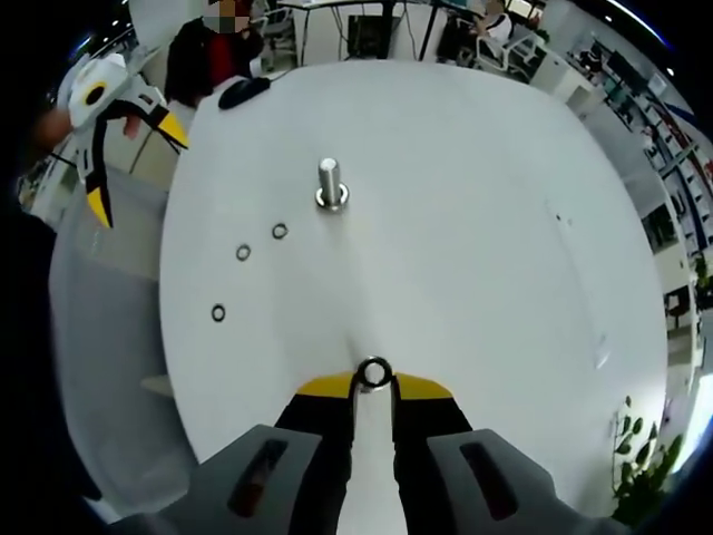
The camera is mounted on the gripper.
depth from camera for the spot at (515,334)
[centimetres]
approximately 22.6 centimetres
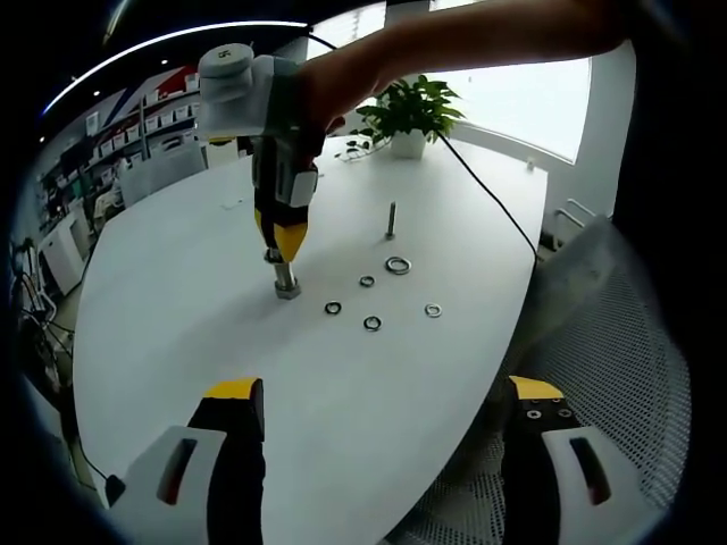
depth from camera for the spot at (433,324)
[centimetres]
approximately 25.6 centimetres
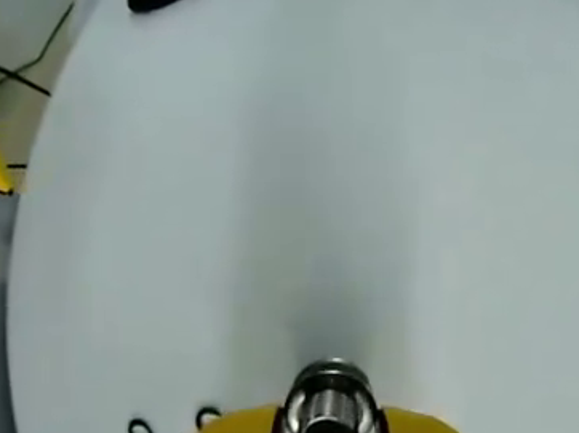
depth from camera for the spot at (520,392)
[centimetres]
approximately 12.7 centimetres
